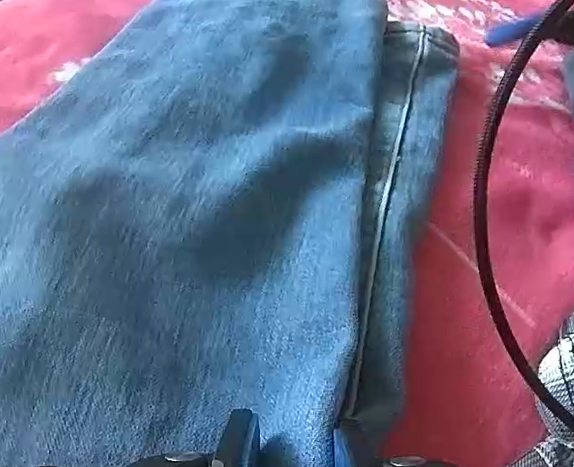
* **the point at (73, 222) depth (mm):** 175
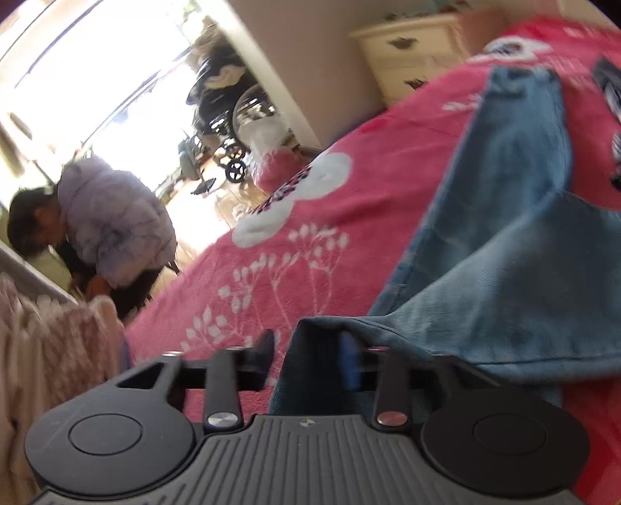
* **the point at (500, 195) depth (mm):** 195
